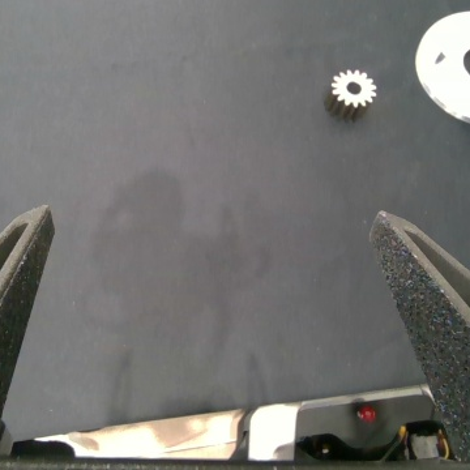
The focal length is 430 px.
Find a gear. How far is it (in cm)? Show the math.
Pixel: (350, 95)
Edge pixels: (341, 118), (360, 72)
Span in pixels = sqrt((360 - 341)^2 + (118 - 72)^2) = 50 px
Real span ≈ 4.6 cm
Depth = focal length * real span / span in pixels = 430 * 4.6 / 50 = 39.6 cm
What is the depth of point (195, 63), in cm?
45.1
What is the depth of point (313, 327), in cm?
36.5
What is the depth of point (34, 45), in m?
0.458
